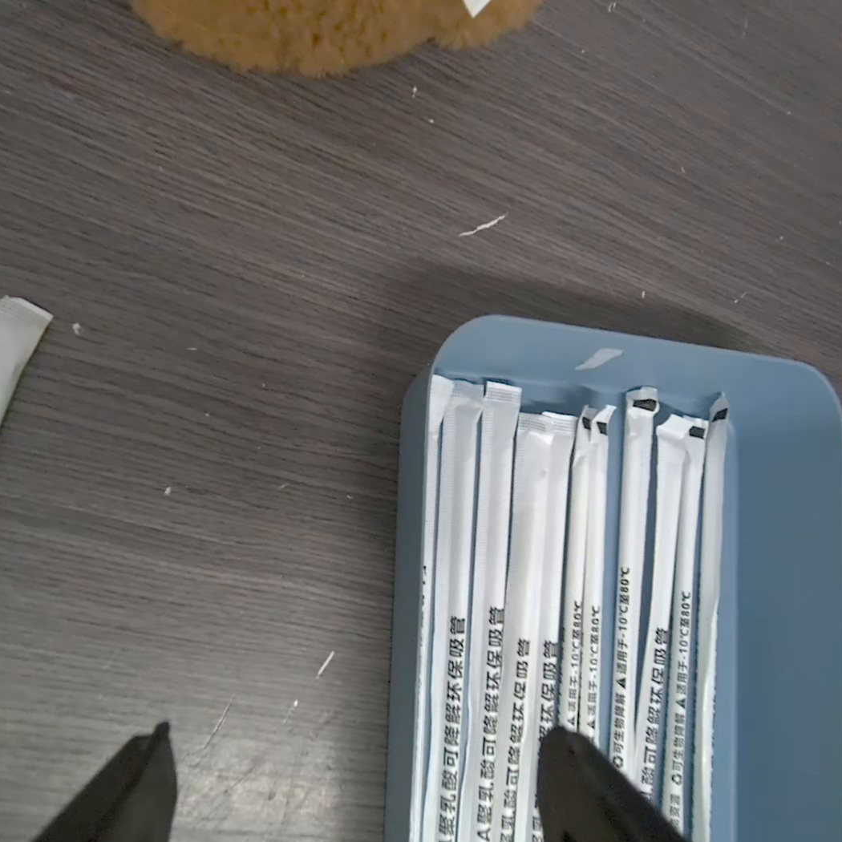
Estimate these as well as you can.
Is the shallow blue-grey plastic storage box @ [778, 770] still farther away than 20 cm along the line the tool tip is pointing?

No.

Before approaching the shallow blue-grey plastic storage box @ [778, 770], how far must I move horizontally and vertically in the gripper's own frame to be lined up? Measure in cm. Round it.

right: 18 / down: 12

